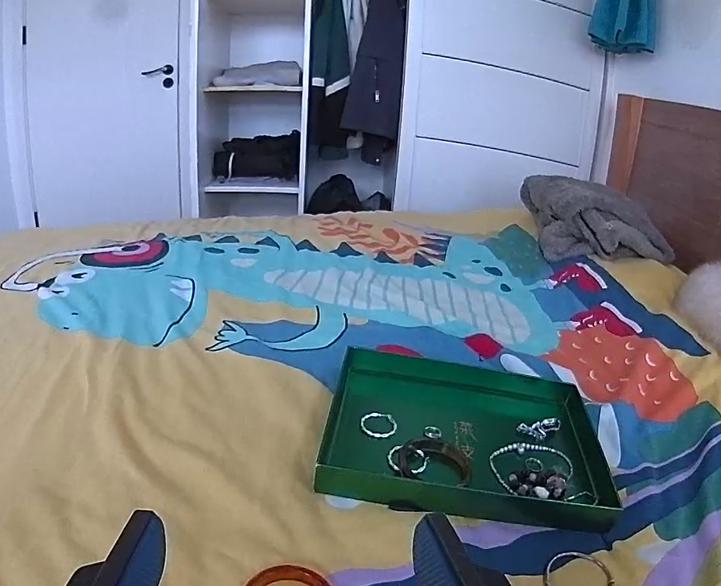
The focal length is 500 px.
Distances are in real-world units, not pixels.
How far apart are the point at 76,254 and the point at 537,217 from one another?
108.8 cm

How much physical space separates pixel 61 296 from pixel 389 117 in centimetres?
125.6

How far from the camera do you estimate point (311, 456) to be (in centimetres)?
46.5

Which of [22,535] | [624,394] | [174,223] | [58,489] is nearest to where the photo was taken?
[22,535]

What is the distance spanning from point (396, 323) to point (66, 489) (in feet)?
1.667

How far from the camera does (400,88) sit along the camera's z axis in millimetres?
1618

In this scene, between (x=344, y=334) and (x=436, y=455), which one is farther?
(x=344, y=334)

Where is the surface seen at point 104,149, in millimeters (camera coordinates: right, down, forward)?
(-1202, -755, 2124)

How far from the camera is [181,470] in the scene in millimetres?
421

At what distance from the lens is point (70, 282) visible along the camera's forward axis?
2.669 ft

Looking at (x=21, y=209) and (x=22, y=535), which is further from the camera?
(x=21, y=209)

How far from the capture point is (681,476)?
46.1 centimetres

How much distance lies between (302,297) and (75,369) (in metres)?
0.377

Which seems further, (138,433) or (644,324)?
(644,324)

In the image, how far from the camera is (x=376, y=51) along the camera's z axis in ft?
5.191

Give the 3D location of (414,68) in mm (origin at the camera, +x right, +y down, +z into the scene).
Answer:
(201, -774, 1573)

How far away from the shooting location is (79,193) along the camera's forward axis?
2196 millimetres

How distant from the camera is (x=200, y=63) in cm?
156.8

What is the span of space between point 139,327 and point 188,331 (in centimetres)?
7.5

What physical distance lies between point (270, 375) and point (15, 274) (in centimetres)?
67.4

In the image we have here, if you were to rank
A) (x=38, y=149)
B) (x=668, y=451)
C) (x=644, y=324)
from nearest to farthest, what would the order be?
(x=668, y=451) < (x=644, y=324) < (x=38, y=149)

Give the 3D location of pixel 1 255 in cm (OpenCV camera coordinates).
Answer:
(-85.1, -13.3, 97.1)

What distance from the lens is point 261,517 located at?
0.384 m
